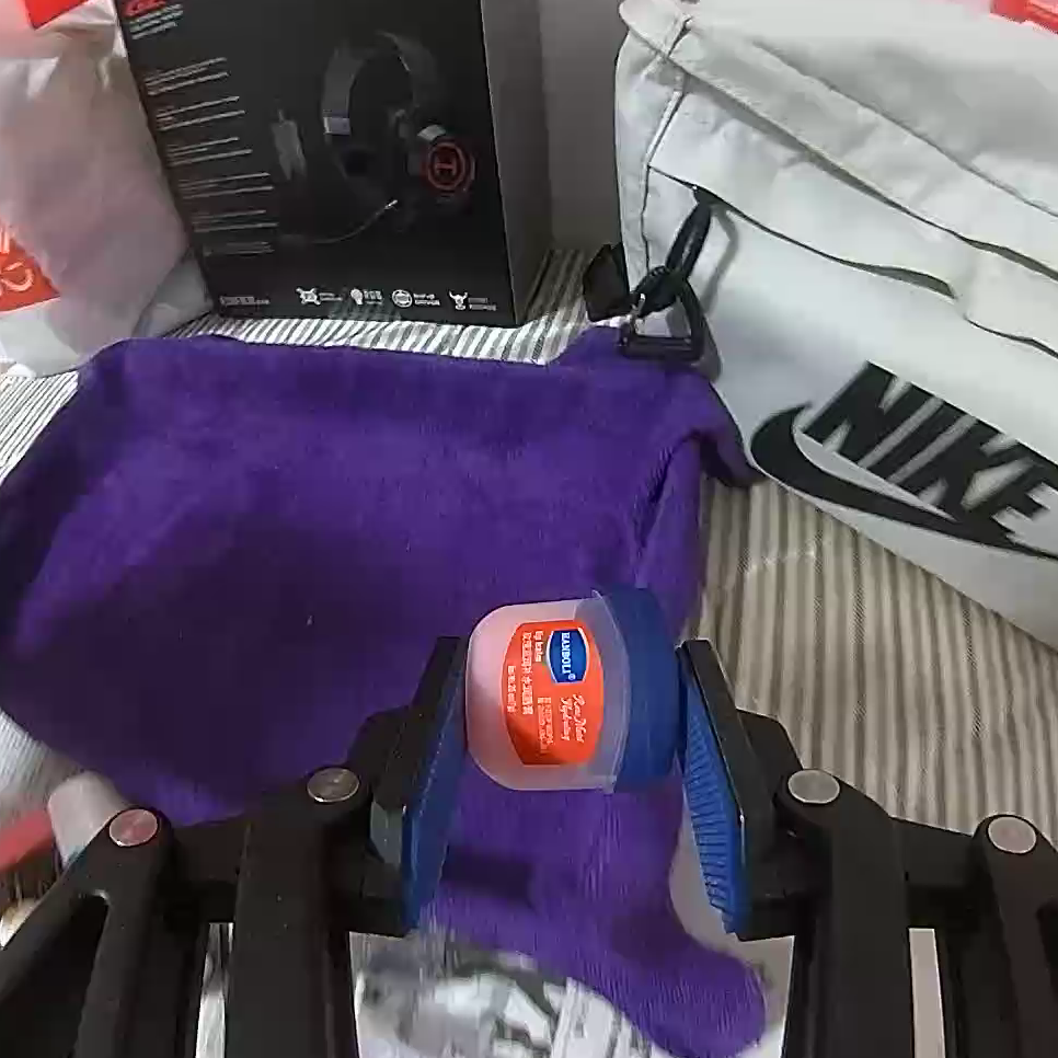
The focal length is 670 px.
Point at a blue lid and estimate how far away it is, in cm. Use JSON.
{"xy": [654, 678], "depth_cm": 10.7}
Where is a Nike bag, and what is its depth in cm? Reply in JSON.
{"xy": [1025, 322], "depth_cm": 16.9}
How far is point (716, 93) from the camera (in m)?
0.19
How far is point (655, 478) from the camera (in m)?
0.25
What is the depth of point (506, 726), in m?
0.10
